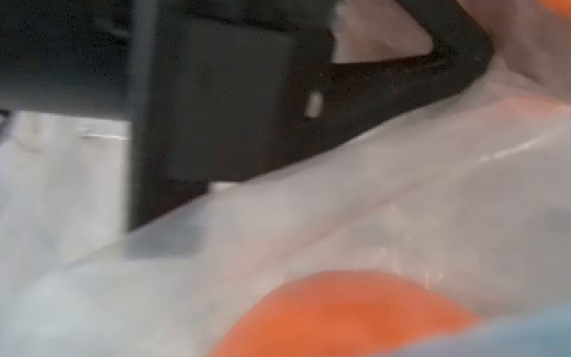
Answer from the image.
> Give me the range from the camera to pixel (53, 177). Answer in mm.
It's about 232 millimeters away.
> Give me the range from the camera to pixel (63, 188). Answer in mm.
It's about 228 millimeters away.
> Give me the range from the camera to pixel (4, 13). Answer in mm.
It's about 84 millimeters away.
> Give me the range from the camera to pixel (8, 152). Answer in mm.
It's about 249 millimeters away.
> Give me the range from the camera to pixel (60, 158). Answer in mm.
It's about 232 millimeters away.
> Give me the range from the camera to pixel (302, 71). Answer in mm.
It's about 100 millimeters away.
